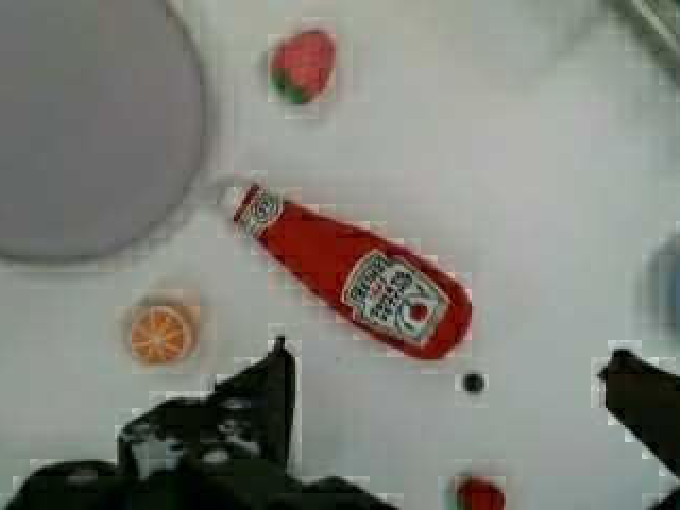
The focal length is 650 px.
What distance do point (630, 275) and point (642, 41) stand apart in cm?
19.0

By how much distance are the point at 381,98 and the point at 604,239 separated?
21.0cm

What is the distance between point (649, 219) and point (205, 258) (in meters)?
0.355

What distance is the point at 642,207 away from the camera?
1.738 ft

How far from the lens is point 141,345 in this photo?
1.628 ft

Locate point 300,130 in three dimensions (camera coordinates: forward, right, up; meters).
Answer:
(0.529, -0.032, 0.101)

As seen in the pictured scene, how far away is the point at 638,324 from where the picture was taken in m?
0.522

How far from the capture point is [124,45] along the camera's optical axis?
474 millimetres

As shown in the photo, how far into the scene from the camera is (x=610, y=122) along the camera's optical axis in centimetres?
53.5

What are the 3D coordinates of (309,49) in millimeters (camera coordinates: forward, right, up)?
(486, -23, 153)

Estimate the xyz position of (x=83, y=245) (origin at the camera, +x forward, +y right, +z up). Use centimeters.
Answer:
(49.6, -19.6, 0.7)

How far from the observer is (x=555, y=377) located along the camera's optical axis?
52.0 centimetres

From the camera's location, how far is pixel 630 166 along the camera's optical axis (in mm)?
532

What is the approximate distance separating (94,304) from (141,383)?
0.073 meters

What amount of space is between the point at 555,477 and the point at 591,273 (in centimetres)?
16.1

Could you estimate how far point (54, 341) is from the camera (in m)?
0.518

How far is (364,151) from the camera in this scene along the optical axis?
0.532 metres

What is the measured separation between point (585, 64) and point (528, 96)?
5.2 centimetres
